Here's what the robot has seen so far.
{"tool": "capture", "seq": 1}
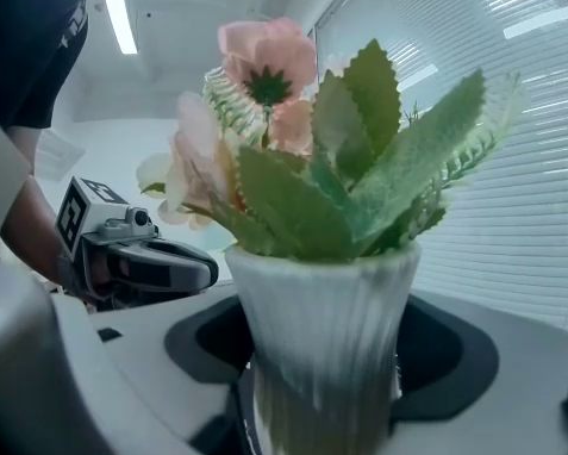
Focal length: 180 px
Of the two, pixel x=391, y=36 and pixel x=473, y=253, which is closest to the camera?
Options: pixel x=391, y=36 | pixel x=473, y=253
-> pixel x=473, y=253
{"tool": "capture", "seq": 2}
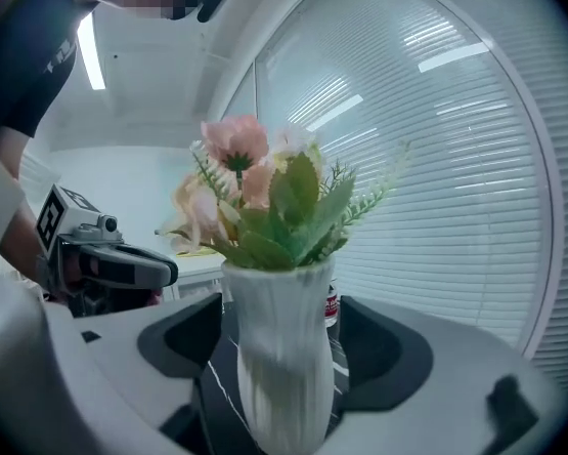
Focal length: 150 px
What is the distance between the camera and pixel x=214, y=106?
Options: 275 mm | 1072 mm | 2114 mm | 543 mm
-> 2114 mm
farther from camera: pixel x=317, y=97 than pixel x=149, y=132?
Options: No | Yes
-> No
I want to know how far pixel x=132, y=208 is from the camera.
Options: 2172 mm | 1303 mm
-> 2172 mm
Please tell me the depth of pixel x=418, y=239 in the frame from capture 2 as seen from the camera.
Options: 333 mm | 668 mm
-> 333 mm
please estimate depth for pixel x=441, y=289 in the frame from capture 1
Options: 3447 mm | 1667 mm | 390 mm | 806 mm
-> 390 mm
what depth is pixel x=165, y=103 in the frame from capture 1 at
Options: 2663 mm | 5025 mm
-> 2663 mm
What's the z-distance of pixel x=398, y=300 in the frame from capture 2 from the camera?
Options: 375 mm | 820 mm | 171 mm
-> 375 mm
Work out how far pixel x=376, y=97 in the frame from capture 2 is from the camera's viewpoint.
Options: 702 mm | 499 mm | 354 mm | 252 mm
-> 354 mm
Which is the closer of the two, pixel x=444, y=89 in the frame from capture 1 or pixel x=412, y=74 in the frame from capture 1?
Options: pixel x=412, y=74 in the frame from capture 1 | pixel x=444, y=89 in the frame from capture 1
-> pixel x=444, y=89 in the frame from capture 1
